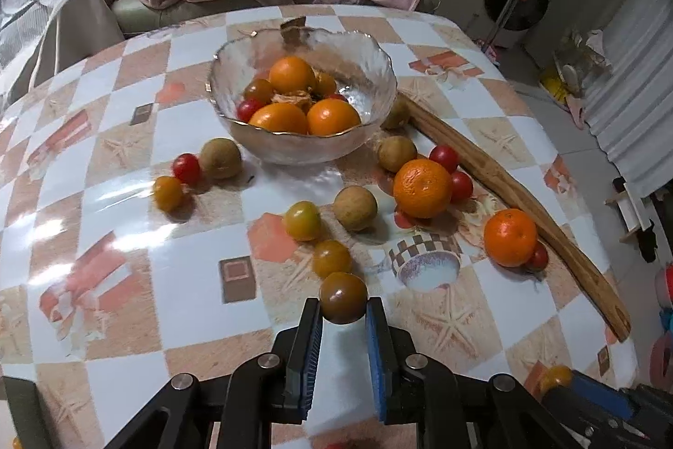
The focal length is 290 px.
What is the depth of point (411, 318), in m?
0.157
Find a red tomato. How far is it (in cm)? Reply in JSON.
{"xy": [443, 155], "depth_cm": 18.7}
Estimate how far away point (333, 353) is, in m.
0.143
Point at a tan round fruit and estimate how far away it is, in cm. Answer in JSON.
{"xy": [355, 205], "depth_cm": 15.6}
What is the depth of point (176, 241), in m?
0.152
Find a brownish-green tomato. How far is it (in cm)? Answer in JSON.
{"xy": [342, 293], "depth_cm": 11.5}
